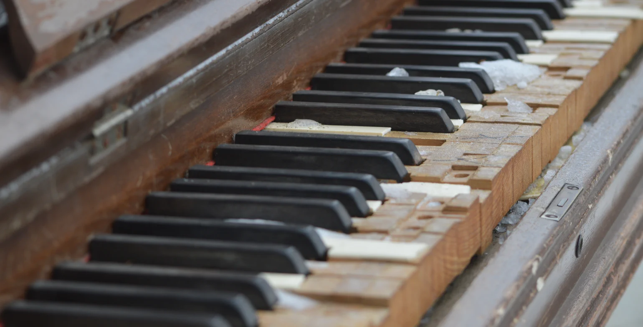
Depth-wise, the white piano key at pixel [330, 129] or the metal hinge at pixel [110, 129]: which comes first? the metal hinge
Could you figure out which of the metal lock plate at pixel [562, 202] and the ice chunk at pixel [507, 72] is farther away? the ice chunk
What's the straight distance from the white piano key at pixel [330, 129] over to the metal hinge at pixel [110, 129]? around 5.7 in
